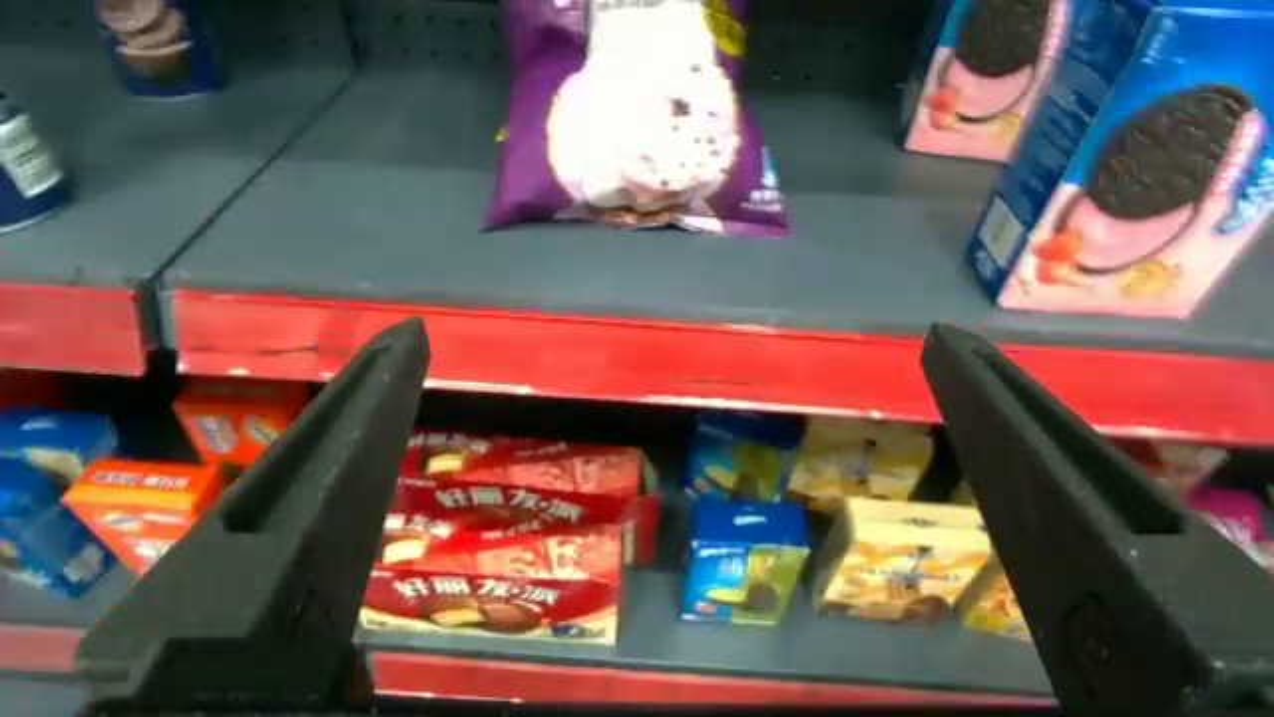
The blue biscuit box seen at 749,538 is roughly 99 mm across.
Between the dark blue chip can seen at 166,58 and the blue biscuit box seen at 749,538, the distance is 572 mm.
